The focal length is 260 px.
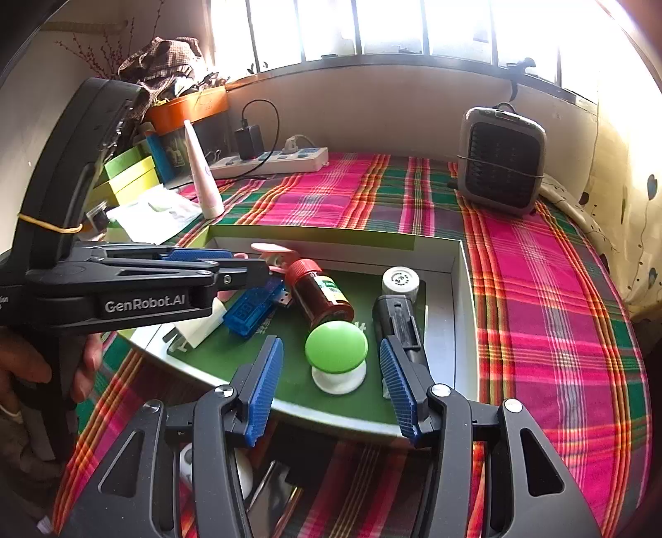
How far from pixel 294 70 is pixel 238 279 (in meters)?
0.573

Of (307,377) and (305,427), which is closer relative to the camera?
(305,427)

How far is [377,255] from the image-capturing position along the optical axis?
0.681ft

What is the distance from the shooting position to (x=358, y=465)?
109 mm

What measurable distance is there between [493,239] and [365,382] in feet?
0.686

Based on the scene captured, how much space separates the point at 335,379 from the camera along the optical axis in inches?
5.52

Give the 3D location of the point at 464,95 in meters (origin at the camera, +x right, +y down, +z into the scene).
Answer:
(0.254, -0.343, 0.338)

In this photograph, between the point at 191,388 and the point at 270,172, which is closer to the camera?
the point at 191,388

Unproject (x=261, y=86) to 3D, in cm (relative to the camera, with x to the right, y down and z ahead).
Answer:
(-17.2, -48.5, 49.4)

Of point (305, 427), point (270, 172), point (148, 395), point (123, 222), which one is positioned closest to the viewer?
point (305, 427)

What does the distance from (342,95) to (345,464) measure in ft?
1.957

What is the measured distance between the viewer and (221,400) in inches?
2.82

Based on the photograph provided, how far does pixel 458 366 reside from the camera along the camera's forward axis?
0.137m

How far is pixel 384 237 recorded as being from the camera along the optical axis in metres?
0.197

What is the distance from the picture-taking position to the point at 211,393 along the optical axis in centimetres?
7.4

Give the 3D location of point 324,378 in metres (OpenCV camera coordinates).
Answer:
(-0.003, 0.061, 0.145)

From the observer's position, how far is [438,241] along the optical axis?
0.603ft

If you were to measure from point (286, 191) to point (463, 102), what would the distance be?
37.7cm

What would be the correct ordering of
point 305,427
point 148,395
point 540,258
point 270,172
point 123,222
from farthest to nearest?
1. point 270,172
2. point 123,222
3. point 540,258
4. point 148,395
5. point 305,427

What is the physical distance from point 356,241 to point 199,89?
614 mm

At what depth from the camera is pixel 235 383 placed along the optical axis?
0.083 metres

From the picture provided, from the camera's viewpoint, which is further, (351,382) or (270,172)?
(270,172)

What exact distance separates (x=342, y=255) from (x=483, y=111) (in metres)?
0.250
